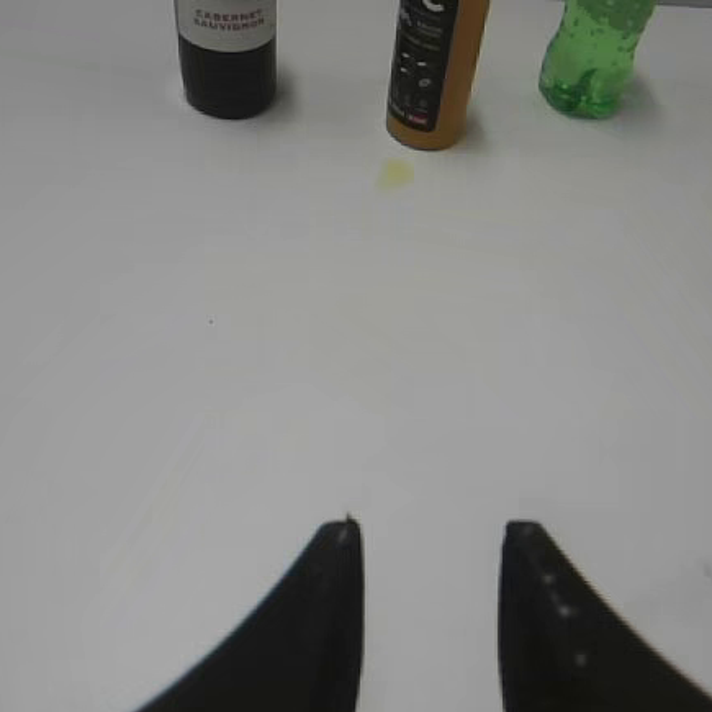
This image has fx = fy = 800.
tool-frame up/down offset to the bottle at column 226, row 36 = 0.089 metres up
sideways offset of the bottle at column 226, row 36 from fingertips = 0.118 metres left
fingers to the bottle at column 226, row 36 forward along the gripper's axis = 0.411 metres
